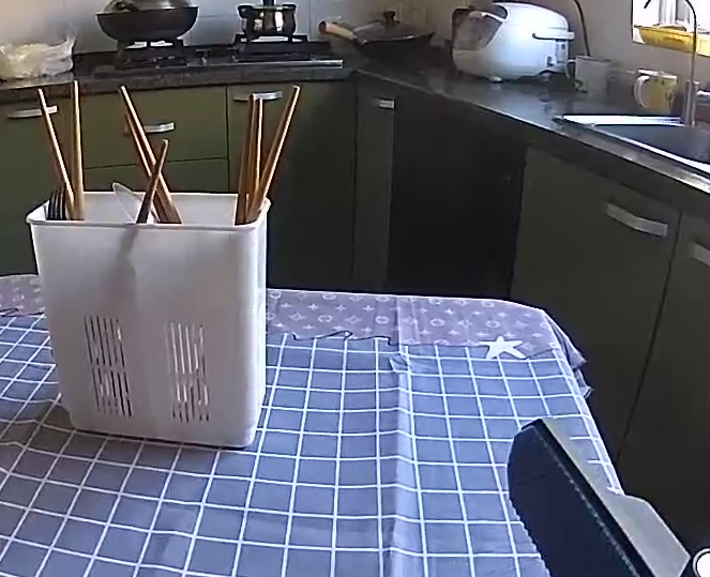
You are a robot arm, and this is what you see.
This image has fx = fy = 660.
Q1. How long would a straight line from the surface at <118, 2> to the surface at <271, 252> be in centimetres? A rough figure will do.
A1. 92 cm

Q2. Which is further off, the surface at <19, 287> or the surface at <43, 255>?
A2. The surface at <19, 287>

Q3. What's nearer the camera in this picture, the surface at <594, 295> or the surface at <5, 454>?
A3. The surface at <5, 454>

